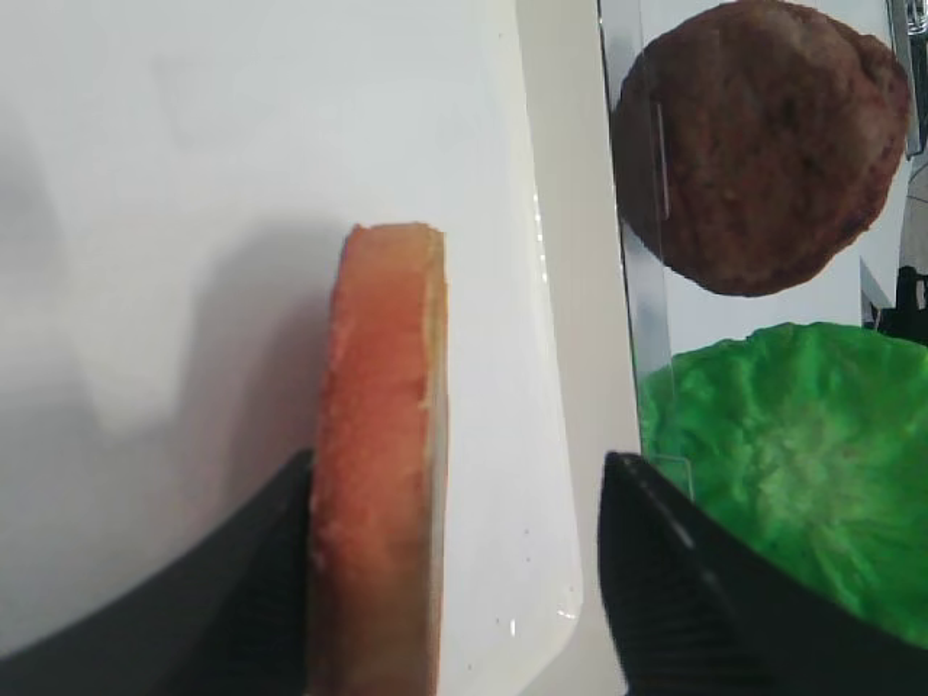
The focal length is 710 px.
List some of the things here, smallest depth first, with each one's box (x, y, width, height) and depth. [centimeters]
white tray: [0, 0, 635, 696]; 13.9 cm
brown meat patty: [612, 0, 299, 296]; 20.7 cm

